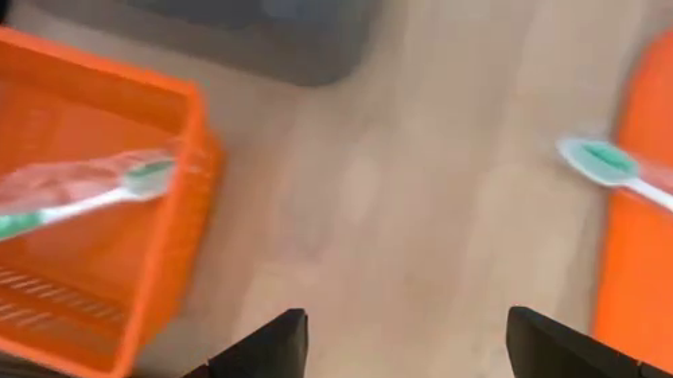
- To grab the wrapped green toothbrush at column 46, row 203, should the operator jog the gripper to the right or left, as seen in the camera image?
- Left
- If the gripper needs to retreat from the wrapped green toothbrush at column 46, row 203, does it go left or right from the camera's viewpoint?
- Right
